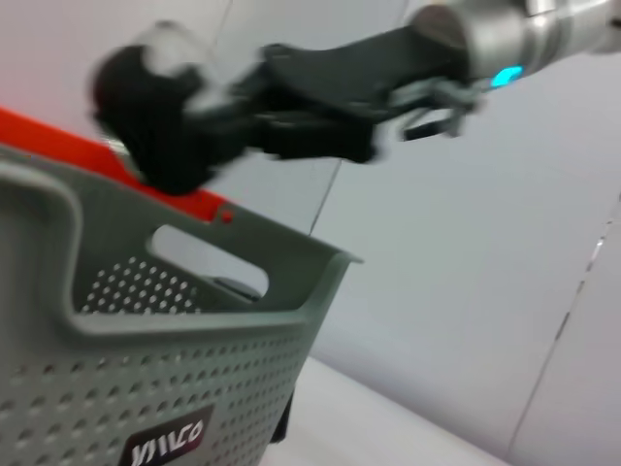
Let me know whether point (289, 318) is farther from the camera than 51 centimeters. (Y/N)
N
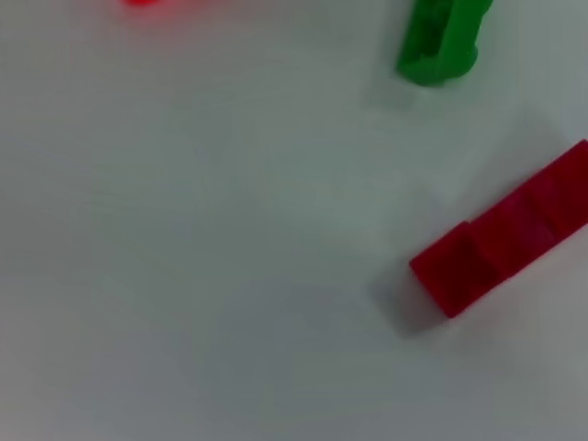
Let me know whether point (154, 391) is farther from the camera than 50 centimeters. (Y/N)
N
